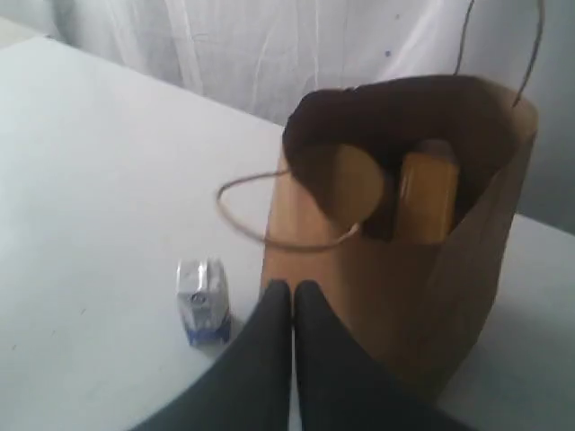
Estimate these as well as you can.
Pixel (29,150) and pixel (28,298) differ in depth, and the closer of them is pixel (28,298).
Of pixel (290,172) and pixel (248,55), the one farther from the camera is pixel (248,55).
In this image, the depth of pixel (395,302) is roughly 11.1 inches.
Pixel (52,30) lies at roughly 53.2 inches from the camera.
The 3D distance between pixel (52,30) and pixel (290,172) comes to 53.6 inches.
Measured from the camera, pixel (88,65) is 37.8 inches away.
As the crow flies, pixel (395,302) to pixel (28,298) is 17.6 inches.
